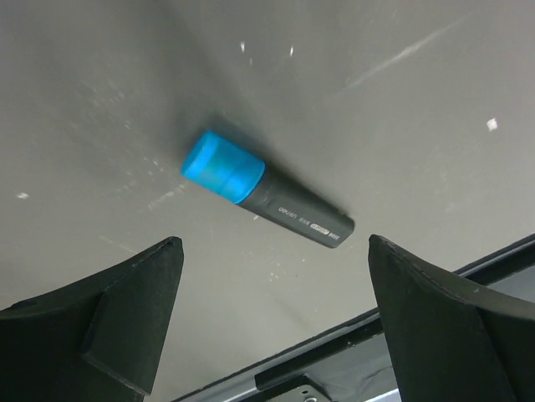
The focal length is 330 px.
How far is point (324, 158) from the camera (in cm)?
17.6
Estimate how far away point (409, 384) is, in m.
0.10
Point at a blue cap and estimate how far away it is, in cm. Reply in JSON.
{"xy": [218, 165], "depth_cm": 14.9}
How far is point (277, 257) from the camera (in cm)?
21.6
